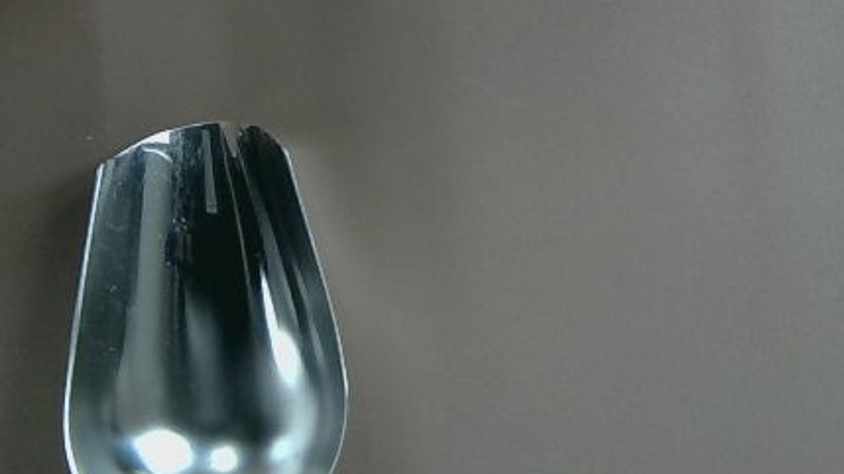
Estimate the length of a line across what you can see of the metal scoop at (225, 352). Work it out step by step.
Real size ≈ 9.3 cm
Endpoints: (71, 352), (341, 352)
Size in pixels = 341 - 71 = 270 px
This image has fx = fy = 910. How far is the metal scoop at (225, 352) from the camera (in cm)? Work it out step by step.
Depth = focal length · real size / size in pixels = 910 · 9.3 / 270 = 31.3 cm
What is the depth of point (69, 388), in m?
0.31
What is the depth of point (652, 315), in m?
0.34
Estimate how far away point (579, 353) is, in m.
0.34
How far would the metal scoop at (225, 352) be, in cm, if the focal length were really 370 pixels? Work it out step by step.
Depth = focal length · real size / size in pixels = 370 · 9.3 / 270 = 12.7 cm
